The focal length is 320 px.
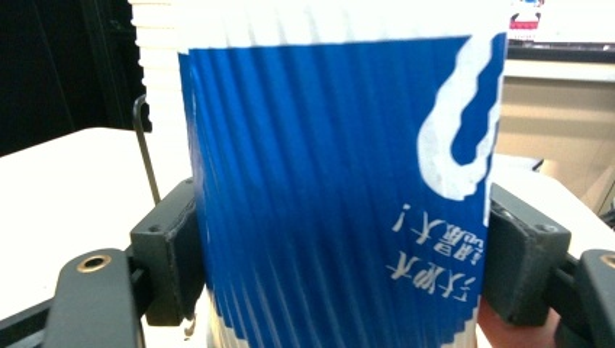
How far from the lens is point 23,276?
25.7 cm

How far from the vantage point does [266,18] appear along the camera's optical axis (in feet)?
0.146

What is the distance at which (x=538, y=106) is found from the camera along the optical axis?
1353 mm

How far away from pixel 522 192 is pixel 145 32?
46.2 cm

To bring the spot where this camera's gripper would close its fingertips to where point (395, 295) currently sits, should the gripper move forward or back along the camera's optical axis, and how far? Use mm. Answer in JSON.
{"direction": "back", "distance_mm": 54}

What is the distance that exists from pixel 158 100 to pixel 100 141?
0.373 meters

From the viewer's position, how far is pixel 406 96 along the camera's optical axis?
0.048 metres

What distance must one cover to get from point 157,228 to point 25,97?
1379 millimetres

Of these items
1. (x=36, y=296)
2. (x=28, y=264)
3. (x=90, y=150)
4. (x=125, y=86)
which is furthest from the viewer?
(x=125, y=86)

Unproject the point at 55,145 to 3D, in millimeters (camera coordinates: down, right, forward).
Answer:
(-47, -420, 524)

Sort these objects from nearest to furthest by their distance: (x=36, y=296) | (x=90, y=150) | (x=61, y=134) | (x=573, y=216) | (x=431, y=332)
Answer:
(x=431, y=332)
(x=36, y=296)
(x=573, y=216)
(x=90, y=150)
(x=61, y=134)

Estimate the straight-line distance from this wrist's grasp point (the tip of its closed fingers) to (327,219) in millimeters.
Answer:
59

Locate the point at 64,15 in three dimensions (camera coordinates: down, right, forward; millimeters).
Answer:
(-576, -879, 1137)

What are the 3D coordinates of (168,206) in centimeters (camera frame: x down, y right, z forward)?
(0.8, -3.3, 7.6)

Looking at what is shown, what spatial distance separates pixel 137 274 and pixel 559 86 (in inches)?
66.72

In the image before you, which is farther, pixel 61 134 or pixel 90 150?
pixel 61 134

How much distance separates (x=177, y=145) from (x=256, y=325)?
24.0 centimetres

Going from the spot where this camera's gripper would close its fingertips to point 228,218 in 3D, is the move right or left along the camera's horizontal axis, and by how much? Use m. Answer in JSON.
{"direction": "left", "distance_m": 0.023}

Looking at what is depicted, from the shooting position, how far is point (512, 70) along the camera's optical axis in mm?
1301

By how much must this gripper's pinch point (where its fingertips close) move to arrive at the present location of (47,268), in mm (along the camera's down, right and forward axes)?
(74, -228, 152)

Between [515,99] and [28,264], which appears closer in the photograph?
[28,264]

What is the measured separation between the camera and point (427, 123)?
0.162 feet

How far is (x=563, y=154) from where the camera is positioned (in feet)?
4.648

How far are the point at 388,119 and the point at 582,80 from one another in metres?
1.694

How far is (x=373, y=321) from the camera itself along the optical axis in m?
0.060

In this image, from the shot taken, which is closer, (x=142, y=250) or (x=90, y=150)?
(x=142, y=250)

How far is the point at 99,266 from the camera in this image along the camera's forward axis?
0.062 meters
